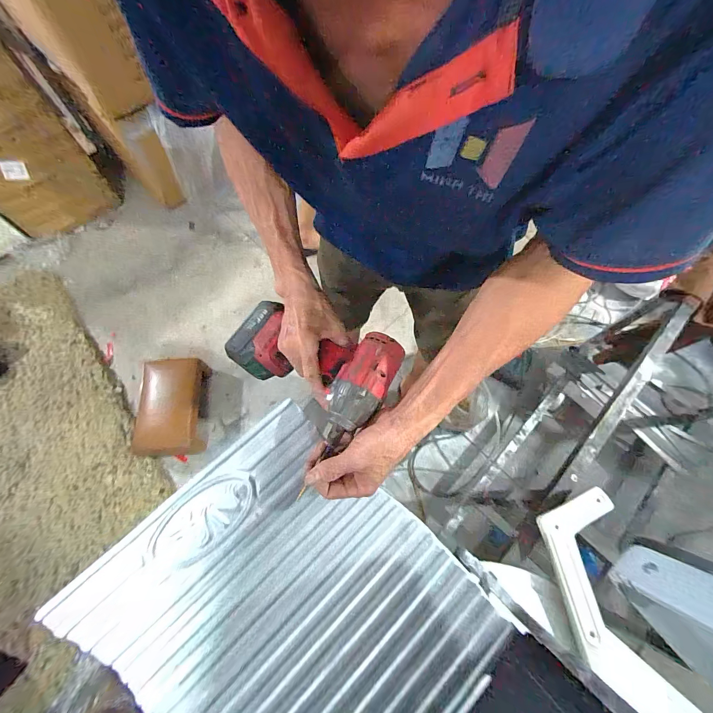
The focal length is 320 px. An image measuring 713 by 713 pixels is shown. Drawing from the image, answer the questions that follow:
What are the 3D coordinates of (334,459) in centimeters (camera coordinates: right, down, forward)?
(-2.3, 10.9, 34.2)

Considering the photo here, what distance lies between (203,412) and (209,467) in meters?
1.00

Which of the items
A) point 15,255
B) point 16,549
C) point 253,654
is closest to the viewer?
point 253,654

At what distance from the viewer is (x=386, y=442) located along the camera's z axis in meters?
0.33

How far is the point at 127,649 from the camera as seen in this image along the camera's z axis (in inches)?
14.12

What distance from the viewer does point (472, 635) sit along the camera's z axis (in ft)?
1.38

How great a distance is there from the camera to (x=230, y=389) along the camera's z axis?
55.16 inches

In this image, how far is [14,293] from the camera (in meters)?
1.49

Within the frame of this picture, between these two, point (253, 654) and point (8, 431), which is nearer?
point (253, 654)

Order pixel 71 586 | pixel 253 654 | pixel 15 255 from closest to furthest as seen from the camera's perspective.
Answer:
pixel 71 586 → pixel 253 654 → pixel 15 255

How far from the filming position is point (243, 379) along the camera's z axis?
143.9 cm

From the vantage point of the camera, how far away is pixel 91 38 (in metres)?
1.09

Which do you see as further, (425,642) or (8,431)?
(8,431)

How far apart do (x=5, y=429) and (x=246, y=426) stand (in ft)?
3.11

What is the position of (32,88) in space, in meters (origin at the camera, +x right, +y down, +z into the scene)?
(-1.392, -1.153, 1.380)

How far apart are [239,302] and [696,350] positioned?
2120 mm

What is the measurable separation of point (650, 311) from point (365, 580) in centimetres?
127.7

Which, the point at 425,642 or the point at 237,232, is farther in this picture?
the point at 237,232

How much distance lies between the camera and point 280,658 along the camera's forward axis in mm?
389

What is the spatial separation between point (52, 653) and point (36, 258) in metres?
1.68

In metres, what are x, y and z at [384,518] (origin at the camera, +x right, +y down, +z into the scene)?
(0.038, 0.223, 0.441)

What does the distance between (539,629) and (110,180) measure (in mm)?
2432

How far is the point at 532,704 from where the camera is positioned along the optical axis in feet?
1.20
